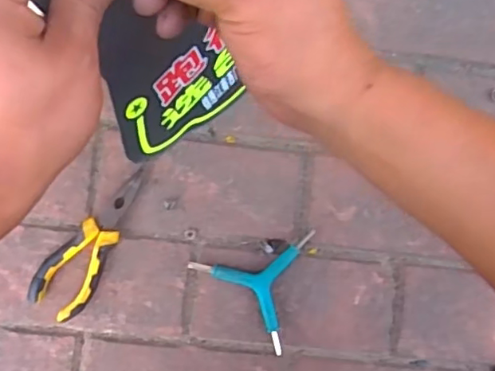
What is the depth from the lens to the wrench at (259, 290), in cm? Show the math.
Edges: (187, 267), (314, 231)
True size parallel to the image plane ≈ 12.4 cm
Apparent size = √((314 − 187)² + (267 − 231)²) = 132 px
Focal length ≈ 560 px
Depth = focal length × true size ÷ apparent size = 560 × 12.4 ÷ 132 = 52.6 cm
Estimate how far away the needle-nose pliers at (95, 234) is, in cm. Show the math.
Edges: (146, 164), (58, 322)
True size parallel to the image plane ≈ 16.6 cm
Apparent size = √((146 − 58)² + (322 − 164)²) = 181 px
Depth = focal length × true size ÷ apparent size = 560 × 16.6 ÷ 181 = 51.4 cm
